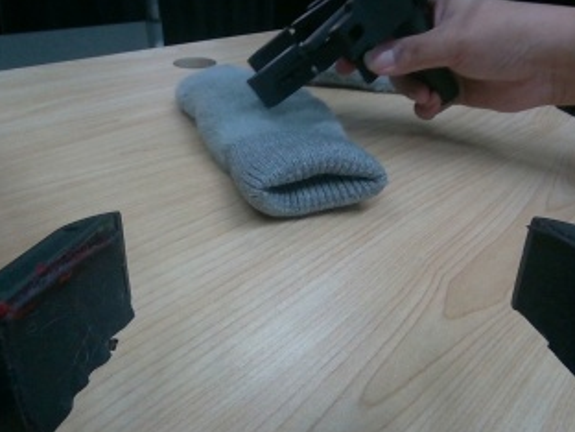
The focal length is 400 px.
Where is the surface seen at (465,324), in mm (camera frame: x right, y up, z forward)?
(76, -46, 171)

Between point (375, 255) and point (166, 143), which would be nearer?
point (375, 255)

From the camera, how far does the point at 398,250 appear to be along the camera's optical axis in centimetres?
20.9

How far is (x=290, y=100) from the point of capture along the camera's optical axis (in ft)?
0.97

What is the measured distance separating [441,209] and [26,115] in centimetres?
32.8

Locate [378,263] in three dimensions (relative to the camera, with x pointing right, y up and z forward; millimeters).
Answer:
(45, -23, 200)

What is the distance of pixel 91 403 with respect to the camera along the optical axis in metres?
0.13

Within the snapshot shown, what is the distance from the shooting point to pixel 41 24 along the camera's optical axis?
1407 mm

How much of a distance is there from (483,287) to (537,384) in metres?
0.05

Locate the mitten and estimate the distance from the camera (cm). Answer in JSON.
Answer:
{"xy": [290, 156], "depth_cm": 21.5}

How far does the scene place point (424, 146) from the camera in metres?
0.31

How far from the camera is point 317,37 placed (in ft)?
0.81

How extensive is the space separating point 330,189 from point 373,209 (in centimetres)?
3.3

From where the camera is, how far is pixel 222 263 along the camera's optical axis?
0.636 feet

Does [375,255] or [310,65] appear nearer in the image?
[375,255]

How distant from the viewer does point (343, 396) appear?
0.14 metres

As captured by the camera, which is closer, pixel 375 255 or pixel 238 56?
pixel 375 255

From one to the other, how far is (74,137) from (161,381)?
0.22 metres
